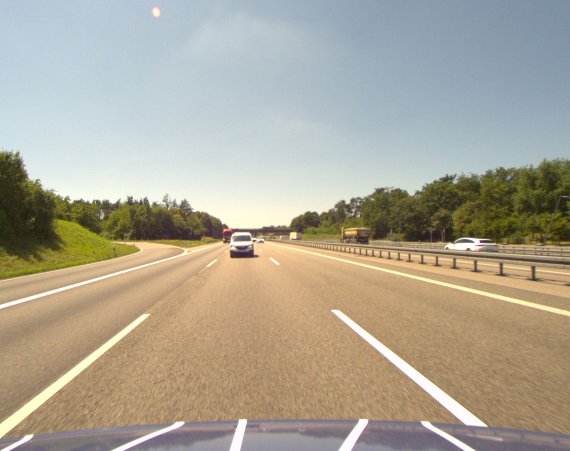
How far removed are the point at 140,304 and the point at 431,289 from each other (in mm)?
8236

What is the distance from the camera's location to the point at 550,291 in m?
10.5

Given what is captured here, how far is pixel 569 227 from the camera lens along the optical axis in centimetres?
5364

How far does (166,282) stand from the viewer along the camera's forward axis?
12.9 m

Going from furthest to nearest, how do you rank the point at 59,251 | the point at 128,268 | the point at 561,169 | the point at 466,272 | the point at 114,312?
the point at 561,169
the point at 59,251
the point at 128,268
the point at 466,272
the point at 114,312

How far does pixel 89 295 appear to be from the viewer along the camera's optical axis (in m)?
9.72

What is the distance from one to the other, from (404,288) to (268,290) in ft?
13.4

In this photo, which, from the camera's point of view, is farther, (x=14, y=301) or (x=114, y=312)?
(x=14, y=301)

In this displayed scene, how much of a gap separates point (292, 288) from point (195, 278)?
4.58 meters

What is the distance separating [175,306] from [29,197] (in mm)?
24877

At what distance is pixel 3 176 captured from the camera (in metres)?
22.0

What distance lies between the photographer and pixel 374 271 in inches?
630

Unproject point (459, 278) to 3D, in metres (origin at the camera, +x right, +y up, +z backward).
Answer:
(6.03, -1.91, -13.43)

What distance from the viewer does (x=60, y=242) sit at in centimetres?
2935

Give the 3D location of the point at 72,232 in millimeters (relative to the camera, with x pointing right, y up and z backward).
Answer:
(-23482, -758, -36516)

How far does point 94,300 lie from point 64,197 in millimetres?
73510

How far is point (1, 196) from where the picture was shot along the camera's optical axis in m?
23.1

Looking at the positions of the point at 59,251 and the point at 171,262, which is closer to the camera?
the point at 171,262

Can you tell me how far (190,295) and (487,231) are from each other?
7024 centimetres

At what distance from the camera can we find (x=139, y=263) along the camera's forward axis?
22.0 meters

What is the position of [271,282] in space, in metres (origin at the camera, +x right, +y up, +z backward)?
(-0.57, -2.02, -12.63)

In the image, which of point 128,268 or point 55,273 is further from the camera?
point 128,268

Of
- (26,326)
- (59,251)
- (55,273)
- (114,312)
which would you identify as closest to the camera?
(26,326)
